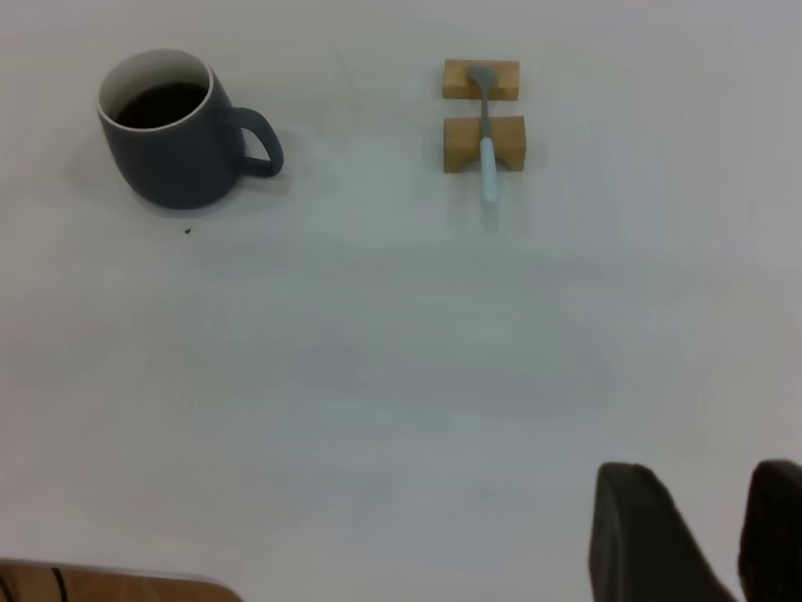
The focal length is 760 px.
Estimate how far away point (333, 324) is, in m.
0.532
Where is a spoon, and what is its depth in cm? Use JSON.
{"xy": [485, 138], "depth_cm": 57.6}
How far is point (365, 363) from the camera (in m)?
0.517
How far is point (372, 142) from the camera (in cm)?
61.1
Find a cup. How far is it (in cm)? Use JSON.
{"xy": [176, 146], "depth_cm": 53.2}
